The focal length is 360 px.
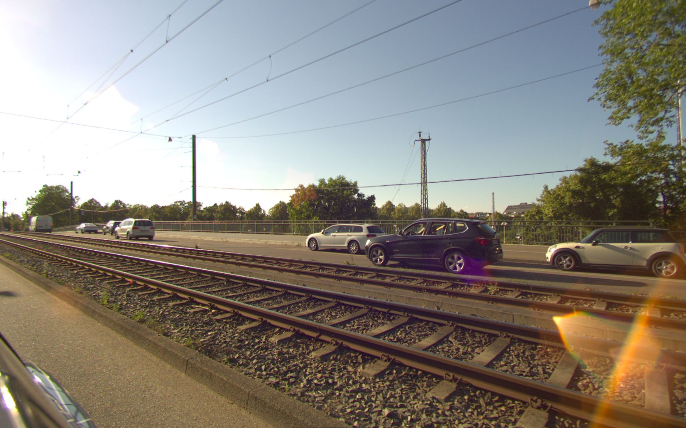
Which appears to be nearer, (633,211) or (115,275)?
(115,275)

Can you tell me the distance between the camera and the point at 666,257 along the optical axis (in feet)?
33.2

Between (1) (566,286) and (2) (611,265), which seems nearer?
(1) (566,286)

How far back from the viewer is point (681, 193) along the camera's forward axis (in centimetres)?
1948

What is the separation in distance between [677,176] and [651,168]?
57.1 inches

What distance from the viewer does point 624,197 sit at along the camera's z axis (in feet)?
68.1

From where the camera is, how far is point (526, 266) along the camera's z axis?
31.4 feet

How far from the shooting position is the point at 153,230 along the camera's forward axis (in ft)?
92.8

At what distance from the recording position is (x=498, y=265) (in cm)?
977

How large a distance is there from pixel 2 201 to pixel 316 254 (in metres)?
87.3

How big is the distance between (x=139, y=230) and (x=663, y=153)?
33639 millimetres

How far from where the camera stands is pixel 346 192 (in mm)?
32996

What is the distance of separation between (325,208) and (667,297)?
28.3m

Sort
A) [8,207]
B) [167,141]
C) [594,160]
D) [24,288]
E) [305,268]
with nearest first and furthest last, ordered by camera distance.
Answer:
[24,288] → [305,268] → [594,160] → [167,141] → [8,207]

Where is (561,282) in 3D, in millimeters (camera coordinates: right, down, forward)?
(5697, 1732, 9057)

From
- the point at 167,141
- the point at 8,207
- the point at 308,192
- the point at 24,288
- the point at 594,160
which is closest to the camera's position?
the point at 24,288

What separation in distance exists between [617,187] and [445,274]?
13.3 metres

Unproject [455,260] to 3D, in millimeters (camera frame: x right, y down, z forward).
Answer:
(3481, 1382, 10582)

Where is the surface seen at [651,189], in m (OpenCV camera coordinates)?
(17.27, -1.24, 19.64)

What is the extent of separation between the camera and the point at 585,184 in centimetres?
1771

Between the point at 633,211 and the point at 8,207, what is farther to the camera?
the point at 8,207

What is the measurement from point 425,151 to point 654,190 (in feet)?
75.5

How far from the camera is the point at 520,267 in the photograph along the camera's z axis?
954 cm
